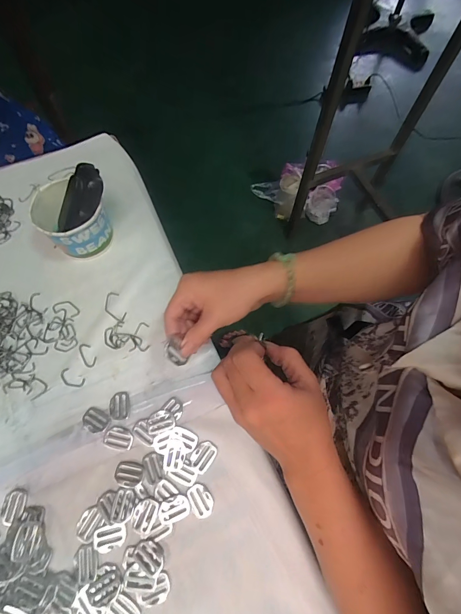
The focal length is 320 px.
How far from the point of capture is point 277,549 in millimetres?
351

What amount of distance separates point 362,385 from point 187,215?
1284 millimetres

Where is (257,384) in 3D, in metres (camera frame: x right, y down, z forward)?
(0.021, 0.061, 0.254)

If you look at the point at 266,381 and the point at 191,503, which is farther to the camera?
the point at 191,503

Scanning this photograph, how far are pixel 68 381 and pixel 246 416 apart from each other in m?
0.260

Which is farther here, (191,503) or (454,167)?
(454,167)

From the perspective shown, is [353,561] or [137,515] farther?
[137,515]

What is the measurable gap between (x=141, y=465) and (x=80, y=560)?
10.5cm

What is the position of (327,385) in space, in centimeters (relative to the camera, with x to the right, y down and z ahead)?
(13.0, 10.6, 43.1)

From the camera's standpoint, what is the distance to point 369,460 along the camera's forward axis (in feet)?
0.809

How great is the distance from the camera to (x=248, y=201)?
1.414 metres

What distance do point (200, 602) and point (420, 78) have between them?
2.453 m

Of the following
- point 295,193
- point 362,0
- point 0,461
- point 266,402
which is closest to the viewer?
point 266,402

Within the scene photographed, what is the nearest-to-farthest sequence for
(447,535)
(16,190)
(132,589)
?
(447,535)
(132,589)
(16,190)

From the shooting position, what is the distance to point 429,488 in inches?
7.39

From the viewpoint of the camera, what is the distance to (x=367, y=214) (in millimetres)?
1510

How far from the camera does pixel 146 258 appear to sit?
1.597 ft

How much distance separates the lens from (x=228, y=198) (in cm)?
141.2

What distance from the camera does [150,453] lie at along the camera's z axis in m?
0.377

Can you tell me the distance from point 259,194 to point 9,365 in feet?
3.948

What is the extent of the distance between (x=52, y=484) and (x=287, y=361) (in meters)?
0.306

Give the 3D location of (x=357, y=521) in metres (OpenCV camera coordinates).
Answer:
(0.101, 0.171, 0.257)

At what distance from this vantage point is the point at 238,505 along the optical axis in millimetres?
363
